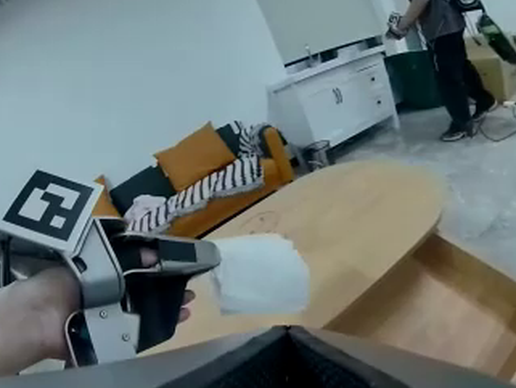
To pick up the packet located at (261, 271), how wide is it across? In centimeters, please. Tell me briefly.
The width of the packet located at (261, 271) is 9.9 centimeters.
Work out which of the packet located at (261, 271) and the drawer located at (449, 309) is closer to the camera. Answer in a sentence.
Weighing the packet located at (261, 271) against the drawer located at (449, 309) for camera distance, the nearer is the packet.
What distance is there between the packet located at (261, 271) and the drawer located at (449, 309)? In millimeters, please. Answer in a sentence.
The estimated distance from the drawer located at (449, 309) to the packet located at (261, 271) is 360 millimeters.
